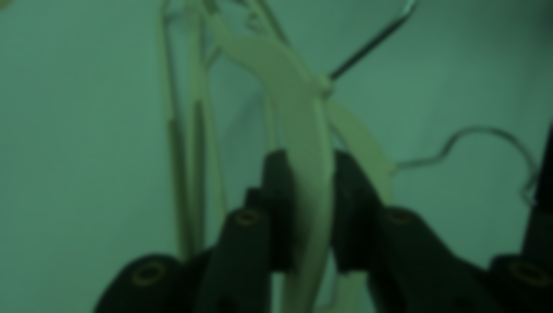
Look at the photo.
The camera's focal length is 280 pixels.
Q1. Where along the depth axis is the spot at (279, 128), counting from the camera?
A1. About 19.4 cm.

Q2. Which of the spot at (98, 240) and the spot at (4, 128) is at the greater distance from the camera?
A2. The spot at (4, 128).

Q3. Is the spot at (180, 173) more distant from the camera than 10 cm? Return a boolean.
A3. True

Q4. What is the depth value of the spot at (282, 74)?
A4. About 9.6 cm.

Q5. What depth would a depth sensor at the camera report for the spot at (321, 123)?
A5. About 8.6 cm.

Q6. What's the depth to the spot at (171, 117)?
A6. About 21.2 cm.

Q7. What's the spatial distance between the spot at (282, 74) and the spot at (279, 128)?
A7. About 9.8 cm.

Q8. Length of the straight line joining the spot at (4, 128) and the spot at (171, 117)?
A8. About 14.5 cm.

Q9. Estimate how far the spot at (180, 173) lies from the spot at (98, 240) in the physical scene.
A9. About 6.4 cm.

